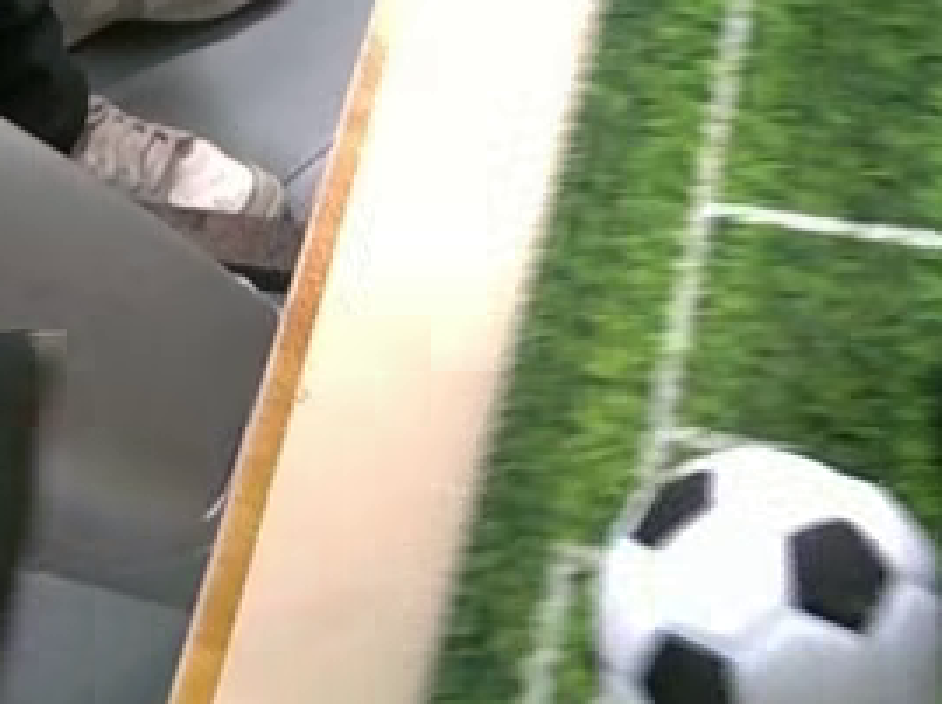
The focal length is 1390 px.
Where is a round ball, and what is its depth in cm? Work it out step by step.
Location: (772, 625)
Opposite edges: (600, 563), (940, 703)
Span in pixels = √((940 - 600)² + (703 - 563)²) = 368 px
Actual span ≈ 2.4 cm
Depth = focal length × actual span / span in pixels = 1390 × 2.4 / 368 = 9.1 cm
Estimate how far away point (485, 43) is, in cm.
15.3
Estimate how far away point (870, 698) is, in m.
0.087
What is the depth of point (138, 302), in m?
0.380
